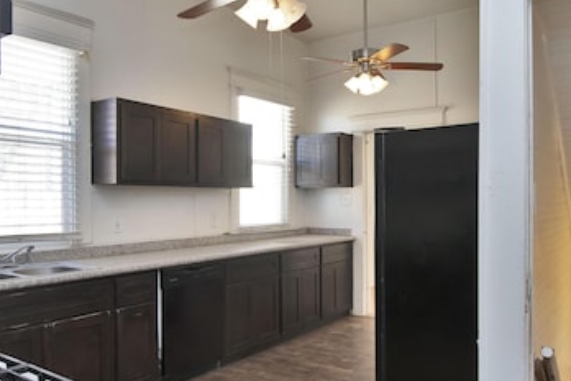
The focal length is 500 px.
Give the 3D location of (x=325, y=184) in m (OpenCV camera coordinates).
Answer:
(0.48, -0.06, 5.97)

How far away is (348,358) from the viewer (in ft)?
14.3

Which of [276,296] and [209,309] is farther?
[276,296]

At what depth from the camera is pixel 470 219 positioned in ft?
9.63

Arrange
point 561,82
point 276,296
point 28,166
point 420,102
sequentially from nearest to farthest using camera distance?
point 561,82, point 28,166, point 276,296, point 420,102

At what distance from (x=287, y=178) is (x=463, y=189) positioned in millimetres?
3348

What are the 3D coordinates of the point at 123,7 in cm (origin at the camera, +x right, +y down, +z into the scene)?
(-133, -150, 419)

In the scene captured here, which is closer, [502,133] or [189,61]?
[502,133]

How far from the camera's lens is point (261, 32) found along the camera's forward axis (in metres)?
5.70

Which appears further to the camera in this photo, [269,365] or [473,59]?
[473,59]

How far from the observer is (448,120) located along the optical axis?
17.8 feet

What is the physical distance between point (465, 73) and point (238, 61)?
2.42 metres

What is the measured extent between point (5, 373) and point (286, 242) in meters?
4.18

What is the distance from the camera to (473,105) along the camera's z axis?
5282 millimetres

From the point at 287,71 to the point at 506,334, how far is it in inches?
186

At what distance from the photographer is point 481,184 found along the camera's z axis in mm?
2011

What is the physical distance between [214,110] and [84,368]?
2.81 metres

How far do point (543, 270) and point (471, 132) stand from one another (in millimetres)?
978

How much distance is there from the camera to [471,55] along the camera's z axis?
17.4 feet

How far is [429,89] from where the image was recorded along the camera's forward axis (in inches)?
220

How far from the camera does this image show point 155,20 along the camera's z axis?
445cm

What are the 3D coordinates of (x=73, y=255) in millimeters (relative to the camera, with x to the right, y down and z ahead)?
(-1577, 486, 3714)

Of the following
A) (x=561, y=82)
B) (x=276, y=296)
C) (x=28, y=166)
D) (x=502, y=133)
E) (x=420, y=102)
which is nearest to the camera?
(x=502, y=133)
